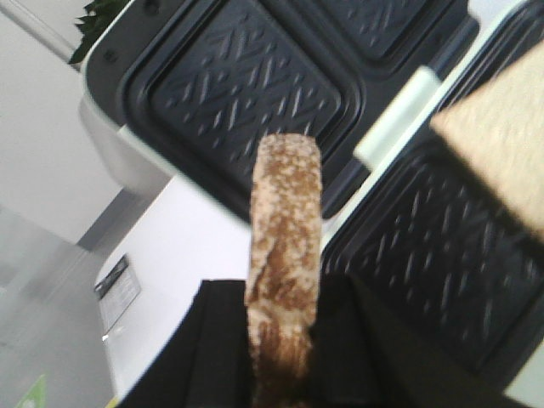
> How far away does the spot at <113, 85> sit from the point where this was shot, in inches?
I'd say 9.4 inches.
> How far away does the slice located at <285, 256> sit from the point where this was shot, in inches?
I'd say 3.7 inches.
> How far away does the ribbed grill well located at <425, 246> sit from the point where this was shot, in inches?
I'd say 9.5 inches.
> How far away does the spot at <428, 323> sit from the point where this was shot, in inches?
I'd say 8.3 inches.
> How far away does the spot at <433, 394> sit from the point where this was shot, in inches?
I'd say 2.8 inches.
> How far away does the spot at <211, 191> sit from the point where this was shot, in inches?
I'd say 10.6 inches.
